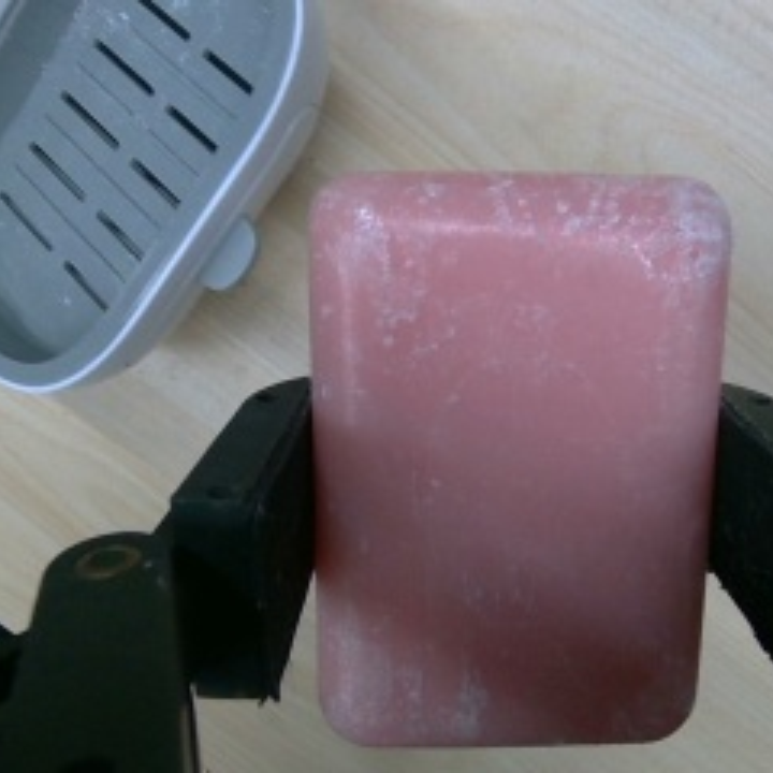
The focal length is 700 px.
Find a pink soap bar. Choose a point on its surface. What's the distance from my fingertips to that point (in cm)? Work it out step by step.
Where the fingertips would meet: pixel (501, 426), depth ≈ 11.2 cm
Pink soap bar: pixel (520, 291), depth ≈ 7.9 cm
Ahead = object depth - fingertip depth = 7.9 - 11.2 = -3.3 cm
Right of the fingertips ≈ -0.1 cm
Down from the fingertips ≈ -1.7 cm
Straight-line distance = √(ahead² + right² + down²) = √((-3.3)² + (-0.1)² + (-1.7)²) = 3.7 cm
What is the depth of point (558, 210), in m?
0.078
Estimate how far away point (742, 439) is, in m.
0.085
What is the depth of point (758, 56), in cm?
19.2
